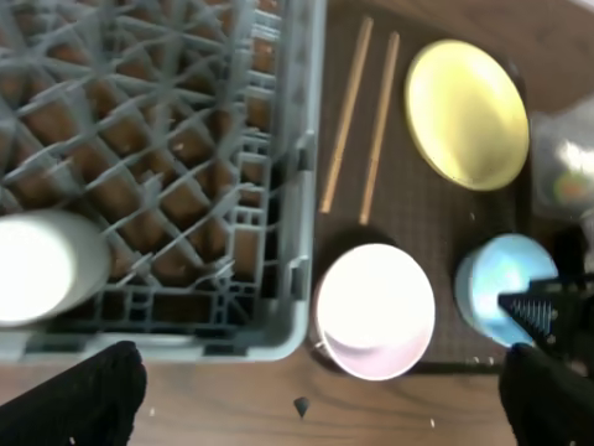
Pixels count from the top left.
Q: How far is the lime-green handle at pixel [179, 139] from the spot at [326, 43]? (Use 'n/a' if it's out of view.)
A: n/a
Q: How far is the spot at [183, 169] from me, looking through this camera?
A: roughly 34.8 centimeters
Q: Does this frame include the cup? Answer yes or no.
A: yes
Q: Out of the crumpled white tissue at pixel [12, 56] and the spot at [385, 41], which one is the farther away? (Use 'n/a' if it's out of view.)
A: n/a
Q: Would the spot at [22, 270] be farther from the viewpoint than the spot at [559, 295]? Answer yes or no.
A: no
